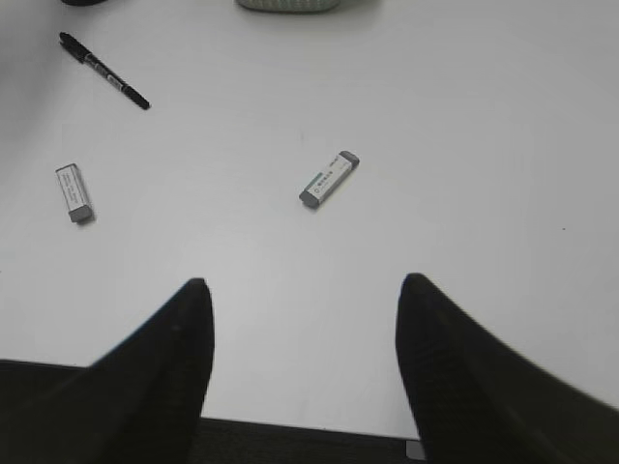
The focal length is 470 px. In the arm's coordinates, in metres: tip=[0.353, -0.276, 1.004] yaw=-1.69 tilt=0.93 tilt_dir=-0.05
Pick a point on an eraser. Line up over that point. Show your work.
Eraser: at (80, 210)
Spot straight below the gripper: (334, 411)
Gap right in the image ~ -0.196 m
Gap up in the image ~ 0.154 m
Image right, in the arm's axes = (cos(yaw), sin(yaw)) = (cos(-1.69), sin(-1.69)) = (-0.119, -0.993)
Image up, in the arm's axes = (-sin(yaw), cos(yaw)) = (0.993, -0.119)
Move = gap right * image right + gap up * image up = -0.196 * (-0.119, -0.993) + 0.154 * (0.993, -0.119) = (0.176, 0.176) m
Target = tip + move = (0.353, -0.276) + (0.176, 0.176) = (0.529, -0.100) m
Length of the move = sqrt(0.176**2 + 0.176**2) = 0.249 m
Already lined up (within 0.02 m)? 0.249 >= 0.02, so no
